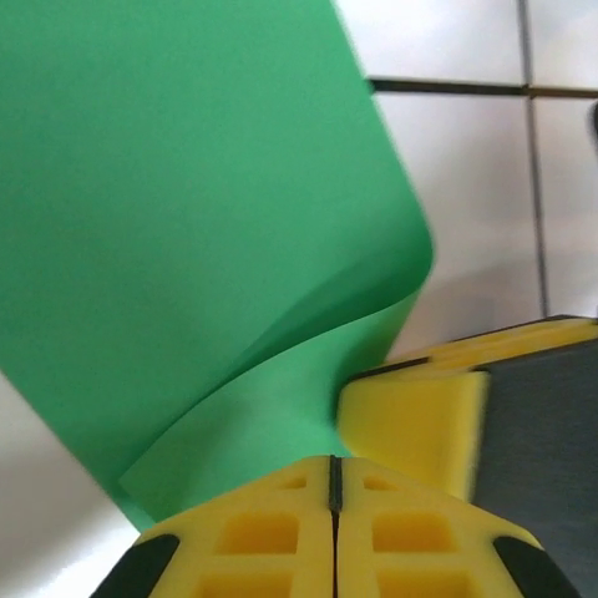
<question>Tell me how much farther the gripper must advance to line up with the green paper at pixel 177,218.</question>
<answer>Roughly 2.8 cm ahead of the tips.</answer>
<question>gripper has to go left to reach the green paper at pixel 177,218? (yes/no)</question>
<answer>Yes.</answer>
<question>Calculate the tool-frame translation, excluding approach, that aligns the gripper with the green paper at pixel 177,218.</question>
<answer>Go 3.2 cm left and 4.3 cm up.</answer>
